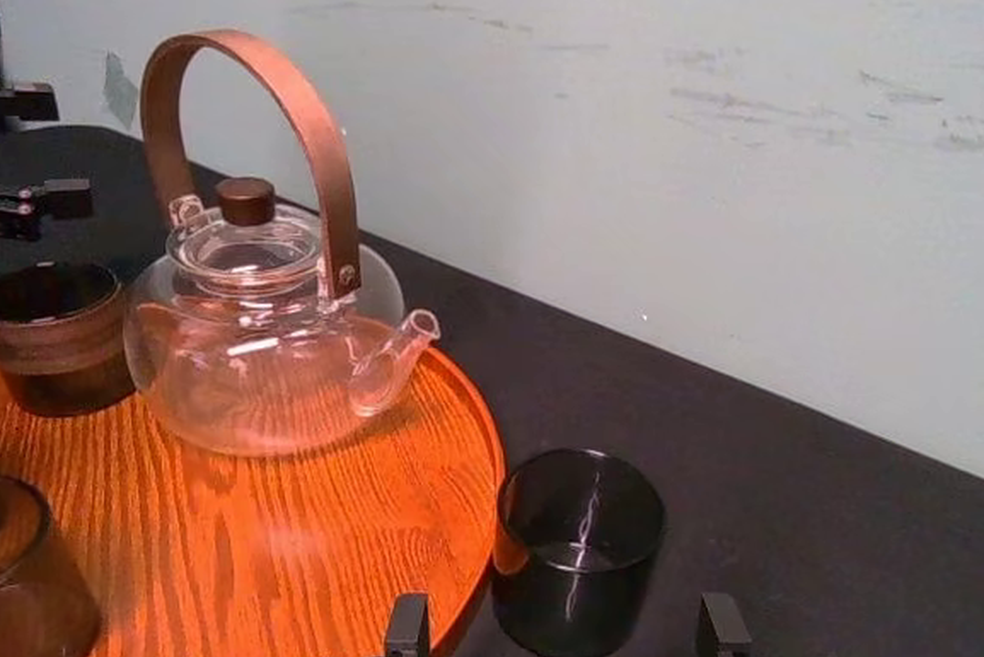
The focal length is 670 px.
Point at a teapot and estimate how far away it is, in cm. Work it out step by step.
Pixel: (270, 342)
Edge pixels: (143, 77), (332, 442)
Size in the image = sqrt((332 - 143)^2 + (442 - 77)^2) = 411 px
Physical size ≈ 18.8 cm
Distance = focal length * physical size / size in the image = 670 * 18.8 / 411 = 30.6 cm
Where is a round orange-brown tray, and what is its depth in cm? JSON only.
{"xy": [236, 572], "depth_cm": 28.5}
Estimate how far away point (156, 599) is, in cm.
27.1
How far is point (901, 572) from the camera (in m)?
0.319
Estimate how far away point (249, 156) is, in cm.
64.1
